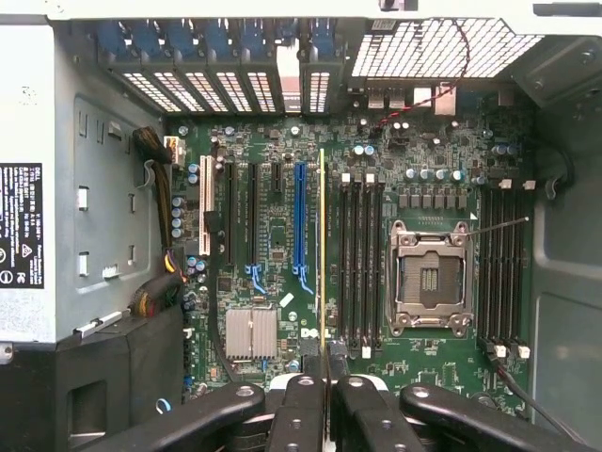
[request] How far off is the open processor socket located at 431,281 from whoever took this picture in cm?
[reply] 32.6 cm
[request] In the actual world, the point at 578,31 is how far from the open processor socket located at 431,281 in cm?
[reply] 20.3 cm
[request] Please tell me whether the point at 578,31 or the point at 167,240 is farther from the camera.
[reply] the point at 167,240
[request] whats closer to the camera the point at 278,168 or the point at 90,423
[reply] the point at 90,423
